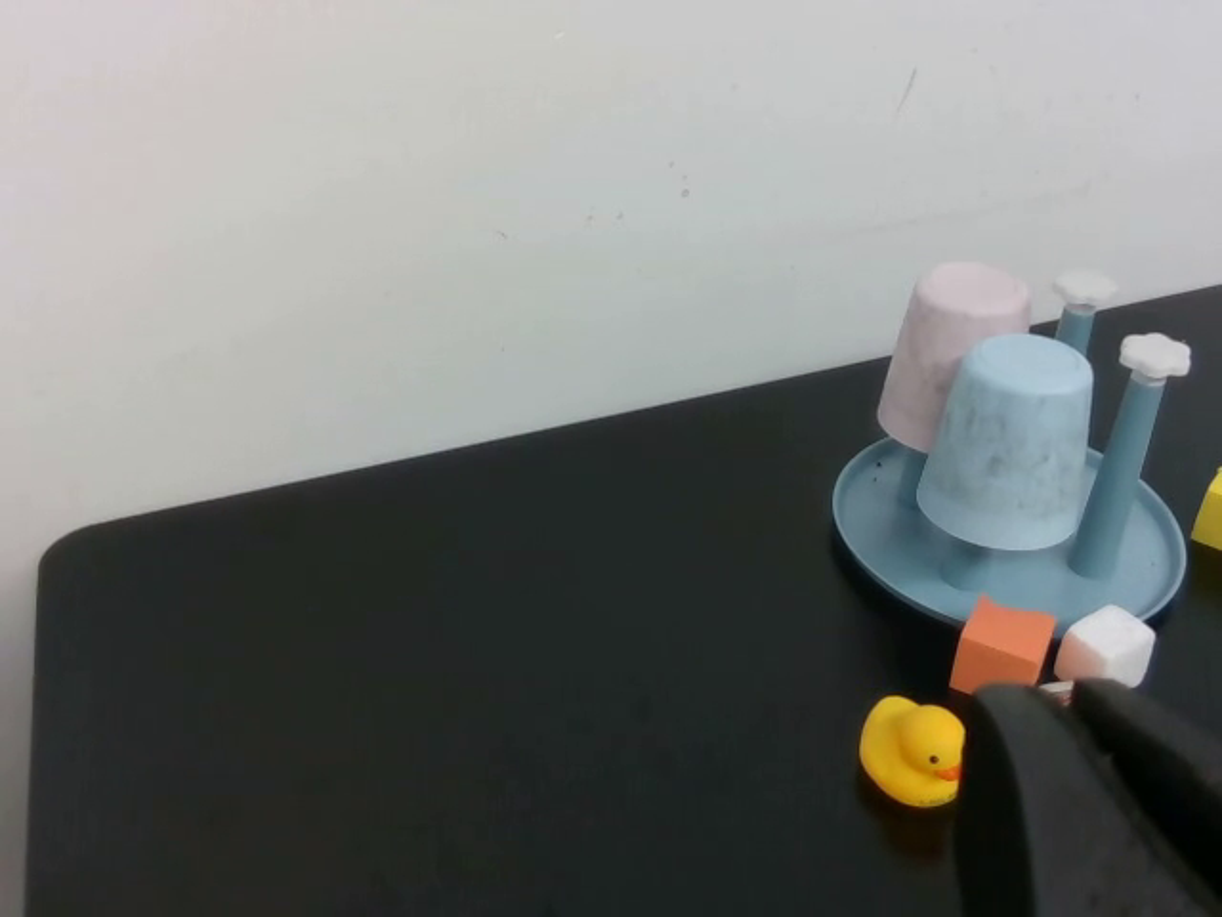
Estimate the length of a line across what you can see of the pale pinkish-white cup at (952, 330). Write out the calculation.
True size ≈ 10.0 cm
Edge pixels: (879, 422), (1000, 272)
Size in the image = √((1000 - 879)² + (422 - 272)²) = 193 px
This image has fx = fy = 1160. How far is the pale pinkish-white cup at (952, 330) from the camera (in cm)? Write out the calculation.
Distance from the camera = focal length × true size / size in the image = 1160 × 10.0 / 193 = 60.1 cm
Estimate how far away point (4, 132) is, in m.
0.524
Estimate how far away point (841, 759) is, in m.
0.518
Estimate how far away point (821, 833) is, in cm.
48.5
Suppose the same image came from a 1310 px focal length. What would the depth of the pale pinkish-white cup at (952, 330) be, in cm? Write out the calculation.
Distance from the camera = focal length × true size / size in the image = 1310 × 10.0 / 193 = 67.9 cm
